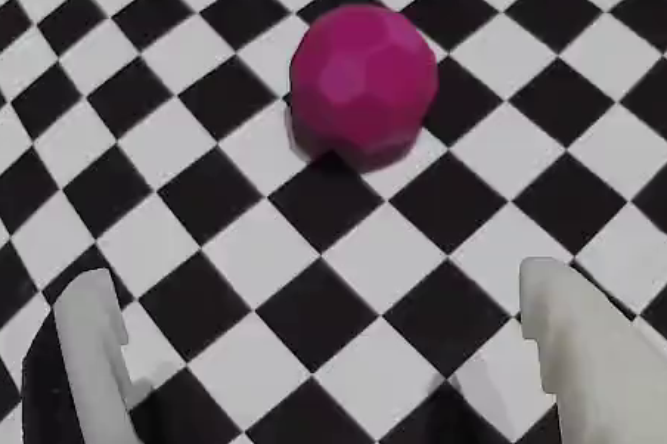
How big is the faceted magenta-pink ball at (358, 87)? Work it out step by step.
Actual span ≈ 3.2 cm
Opposite edges: (332, 145), (393, 11)
Span in the image = √((393 - 332)² + (145 - 11)²) = 147 px
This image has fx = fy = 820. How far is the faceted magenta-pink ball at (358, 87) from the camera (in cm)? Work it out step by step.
Depth = focal length × actual span / span in the image = 820 × 3.2 / 147 = 17.9 cm
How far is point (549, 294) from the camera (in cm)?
10.2
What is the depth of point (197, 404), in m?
0.158
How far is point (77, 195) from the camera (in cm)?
18.5
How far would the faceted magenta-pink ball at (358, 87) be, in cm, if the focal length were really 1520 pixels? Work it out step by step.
Depth = focal length × actual span / span in the image = 1520 × 3.2 / 147 = 33.1 cm
